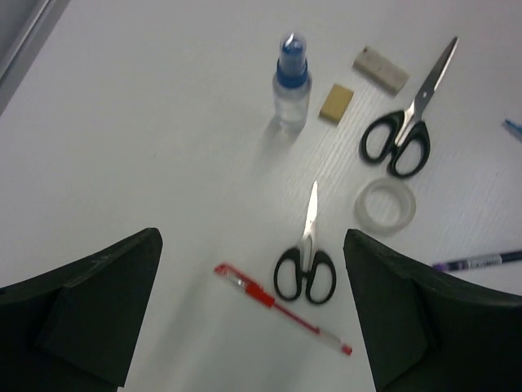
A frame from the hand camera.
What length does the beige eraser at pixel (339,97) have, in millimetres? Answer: 35
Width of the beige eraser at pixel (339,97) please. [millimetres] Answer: 21
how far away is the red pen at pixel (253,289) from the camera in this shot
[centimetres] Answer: 30.7
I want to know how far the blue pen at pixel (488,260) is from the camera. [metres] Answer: 0.287
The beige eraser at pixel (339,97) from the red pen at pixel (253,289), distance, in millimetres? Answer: 204
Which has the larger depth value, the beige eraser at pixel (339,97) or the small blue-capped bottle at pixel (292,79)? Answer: beige eraser
